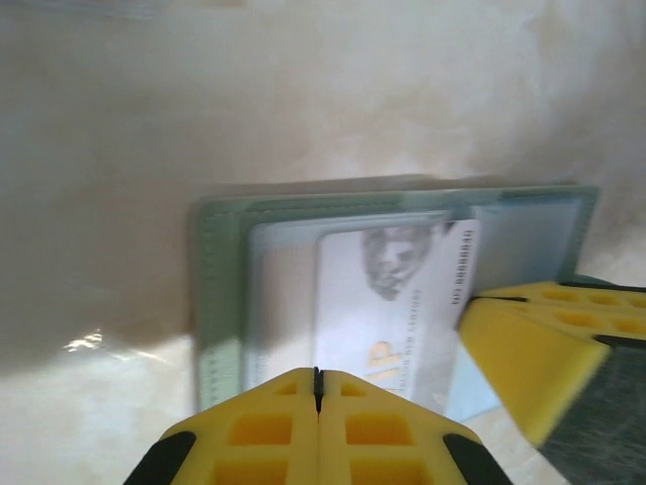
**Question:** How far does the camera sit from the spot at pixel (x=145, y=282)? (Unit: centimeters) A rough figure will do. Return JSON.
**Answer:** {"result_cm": 9}

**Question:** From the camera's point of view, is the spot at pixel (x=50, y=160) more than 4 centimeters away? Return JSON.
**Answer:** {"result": true}

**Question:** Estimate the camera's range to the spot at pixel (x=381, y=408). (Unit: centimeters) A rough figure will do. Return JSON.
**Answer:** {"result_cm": 7}

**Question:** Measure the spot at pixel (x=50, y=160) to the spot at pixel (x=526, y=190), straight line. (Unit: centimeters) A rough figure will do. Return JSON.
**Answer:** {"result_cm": 14}

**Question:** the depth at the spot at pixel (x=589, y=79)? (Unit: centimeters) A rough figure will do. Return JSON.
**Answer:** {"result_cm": 14}

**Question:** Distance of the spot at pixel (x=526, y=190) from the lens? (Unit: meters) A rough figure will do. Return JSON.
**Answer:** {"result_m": 0.14}

